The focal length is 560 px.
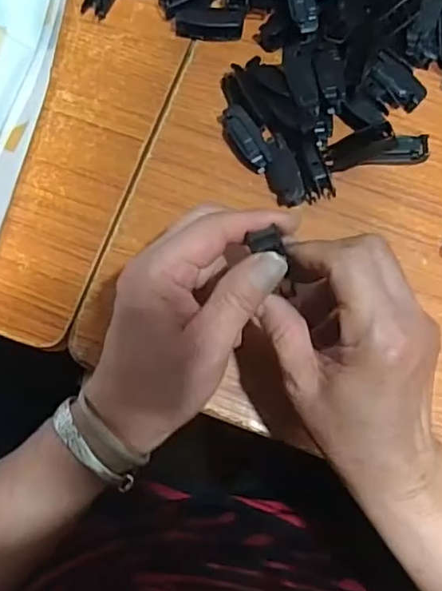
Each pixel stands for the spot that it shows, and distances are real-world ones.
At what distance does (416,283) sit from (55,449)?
0.253 m

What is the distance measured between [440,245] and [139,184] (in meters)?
0.212

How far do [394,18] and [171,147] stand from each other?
0.580 ft

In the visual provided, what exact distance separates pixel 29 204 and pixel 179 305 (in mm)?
174

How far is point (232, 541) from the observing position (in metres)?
0.379

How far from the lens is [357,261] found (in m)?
0.263

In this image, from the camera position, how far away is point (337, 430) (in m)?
0.272

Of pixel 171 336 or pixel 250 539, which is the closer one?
pixel 171 336

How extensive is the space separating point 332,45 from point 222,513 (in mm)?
341

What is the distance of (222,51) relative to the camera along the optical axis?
40.6 cm

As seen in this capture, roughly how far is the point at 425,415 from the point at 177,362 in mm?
125

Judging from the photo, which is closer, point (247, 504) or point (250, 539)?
point (250, 539)

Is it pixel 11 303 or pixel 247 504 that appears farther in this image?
pixel 247 504

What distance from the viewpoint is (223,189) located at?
1.271 ft

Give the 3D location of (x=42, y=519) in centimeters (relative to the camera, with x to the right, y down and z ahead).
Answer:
(-8.5, 10.6, 26.9)

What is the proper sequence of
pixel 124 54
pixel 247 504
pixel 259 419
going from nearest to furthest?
1. pixel 259 419
2. pixel 124 54
3. pixel 247 504

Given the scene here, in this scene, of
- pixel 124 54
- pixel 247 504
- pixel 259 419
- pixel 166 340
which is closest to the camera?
pixel 166 340

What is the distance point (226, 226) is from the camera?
0.914 feet

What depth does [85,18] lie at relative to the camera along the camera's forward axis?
15.98 inches

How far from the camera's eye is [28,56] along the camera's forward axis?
385 mm

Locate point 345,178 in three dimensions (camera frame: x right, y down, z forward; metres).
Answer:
(0.088, -0.083, 0.394)

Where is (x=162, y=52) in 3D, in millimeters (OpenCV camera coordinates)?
(-44, -180, 405)

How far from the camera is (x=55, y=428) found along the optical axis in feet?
0.914
